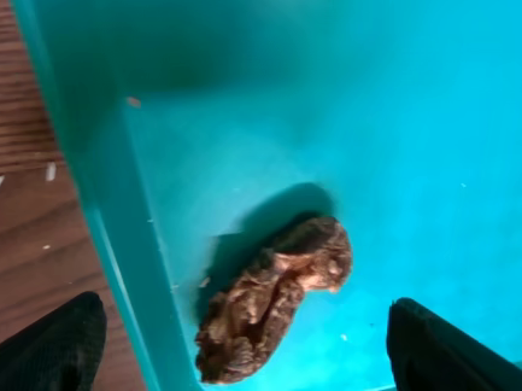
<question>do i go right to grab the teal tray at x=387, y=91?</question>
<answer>Yes.</answer>
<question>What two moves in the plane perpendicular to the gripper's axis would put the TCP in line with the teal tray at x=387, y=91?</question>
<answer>Right: 4.6 centimeters, up: 4.1 centimeters.</answer>
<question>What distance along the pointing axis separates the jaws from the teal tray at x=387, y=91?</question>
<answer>5.6 centimeters.</answer>
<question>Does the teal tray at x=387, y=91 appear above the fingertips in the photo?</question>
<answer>Yes.</answer>
